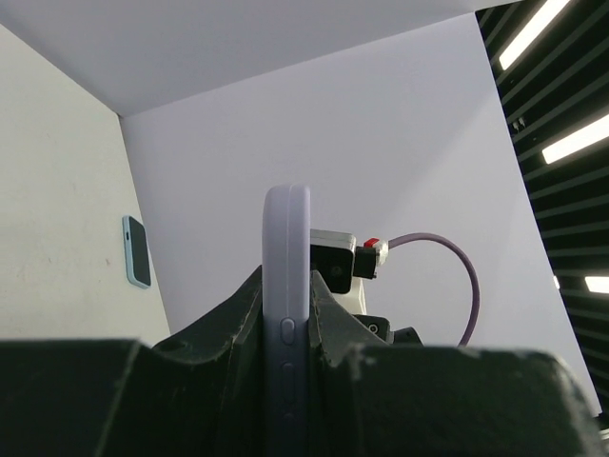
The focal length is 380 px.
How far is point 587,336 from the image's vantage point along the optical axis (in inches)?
106.03

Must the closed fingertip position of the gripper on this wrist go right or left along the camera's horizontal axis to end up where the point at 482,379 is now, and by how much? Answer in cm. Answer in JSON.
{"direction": "right", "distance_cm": 2.1}

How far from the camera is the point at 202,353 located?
0.067 metres

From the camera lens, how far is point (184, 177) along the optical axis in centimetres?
92.5

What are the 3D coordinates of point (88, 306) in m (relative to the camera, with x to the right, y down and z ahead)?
(-0.336, 0.115, 0.581)

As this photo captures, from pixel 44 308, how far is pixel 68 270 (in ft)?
0.269

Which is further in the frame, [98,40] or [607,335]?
[607,335]

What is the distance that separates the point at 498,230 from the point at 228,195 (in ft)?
2.146

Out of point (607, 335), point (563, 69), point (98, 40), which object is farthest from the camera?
point (607, 335)

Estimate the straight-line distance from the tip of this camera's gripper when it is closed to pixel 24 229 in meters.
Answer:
0.506

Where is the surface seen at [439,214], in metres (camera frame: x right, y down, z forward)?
(0.328, -0.044, 0.898)

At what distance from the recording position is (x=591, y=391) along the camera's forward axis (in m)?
0.881

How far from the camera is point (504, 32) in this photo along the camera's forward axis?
275.3 cm

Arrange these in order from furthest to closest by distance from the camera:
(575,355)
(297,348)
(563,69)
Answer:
(563,69) > (575,355) > (297,348)

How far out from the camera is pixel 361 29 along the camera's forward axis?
2.922ft

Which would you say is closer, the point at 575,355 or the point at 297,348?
the point at 297,348

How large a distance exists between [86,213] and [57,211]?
73mm

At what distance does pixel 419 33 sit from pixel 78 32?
30.70 inches

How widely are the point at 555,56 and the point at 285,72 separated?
216.1 centimetres

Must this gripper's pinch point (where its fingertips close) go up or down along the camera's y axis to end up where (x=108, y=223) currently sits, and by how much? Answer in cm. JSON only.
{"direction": "up", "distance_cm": 3.6}

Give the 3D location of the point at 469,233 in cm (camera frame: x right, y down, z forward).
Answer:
(39.9, 0.2, 89.0)

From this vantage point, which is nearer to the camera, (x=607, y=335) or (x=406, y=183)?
(x=406, y=183)

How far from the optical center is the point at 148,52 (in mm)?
760

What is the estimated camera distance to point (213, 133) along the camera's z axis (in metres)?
0.940

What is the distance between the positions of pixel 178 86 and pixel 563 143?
2.398 m

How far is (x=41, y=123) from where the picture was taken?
0.601 metres

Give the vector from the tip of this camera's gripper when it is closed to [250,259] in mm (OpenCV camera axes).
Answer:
(-118, 46, 743)
